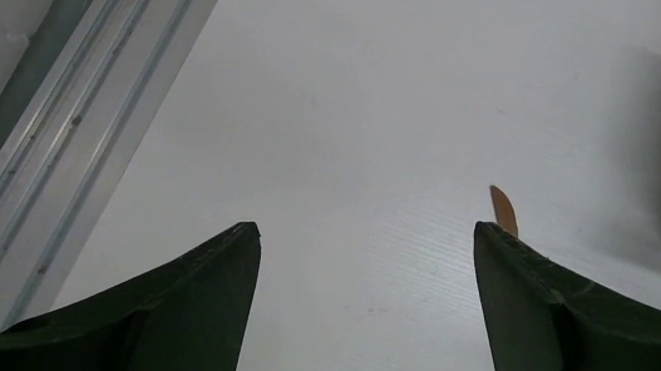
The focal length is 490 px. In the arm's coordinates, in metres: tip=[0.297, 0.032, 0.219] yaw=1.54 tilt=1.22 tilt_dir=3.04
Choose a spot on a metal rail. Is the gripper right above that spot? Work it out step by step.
Metal rail: at (77, 98)
Where the gripper would land: (322, 294)
Gap right in the image ≈ -0.193 m
Gap up in the image ≈ 0.146 m
Image right, in the arm's axes = (cos(yaw), sin(yaw)) = (cos(1.54), sin(1.54)) = (0.031, 1.000)
Image up, in the arm's axes = (-sin(yaw), cos(yaw)) = (-1.000, 0.031)
Move = gap right × image right + gap up × image up = -0.193 × (0.031, 1.000) + 0.146 × (-1.000, 0.031) = (-0.152, -0.188) m
New position = tip + move = (0.297, 0.032) + (-0.152, -0.188) = (0.145, -0.156) m
Distance to move = √((-0.152)² + (-0.188)²) = 0.242 m
Lined up (within 0.02 m)? 0.242 ≥ 0.02, so no
